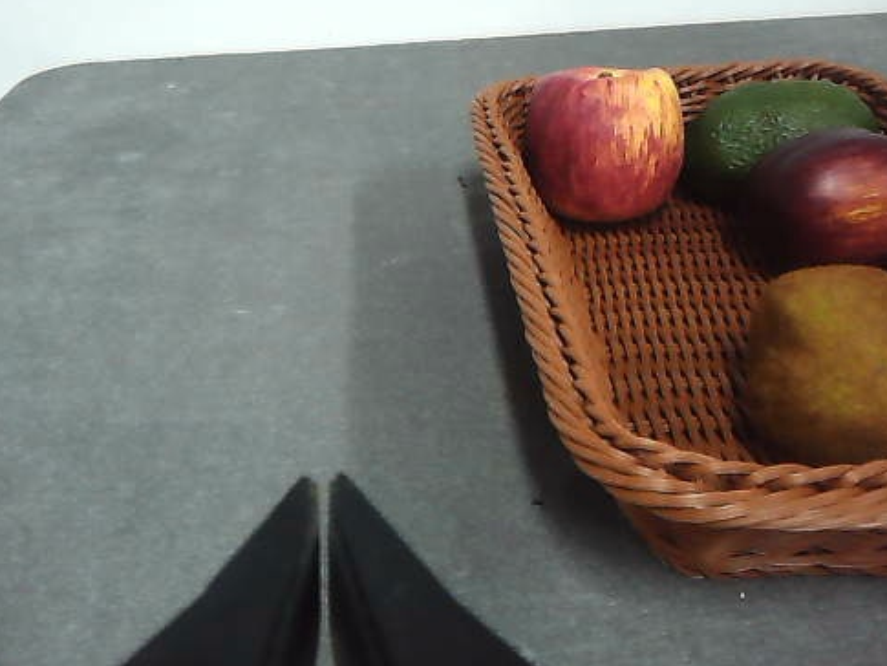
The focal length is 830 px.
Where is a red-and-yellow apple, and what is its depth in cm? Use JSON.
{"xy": [606, 127], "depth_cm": 35.8}
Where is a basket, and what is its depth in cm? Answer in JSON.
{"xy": [633, 308], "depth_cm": 33.8}
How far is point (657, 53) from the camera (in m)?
0.636
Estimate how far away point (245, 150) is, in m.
0.535
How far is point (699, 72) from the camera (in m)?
0.419
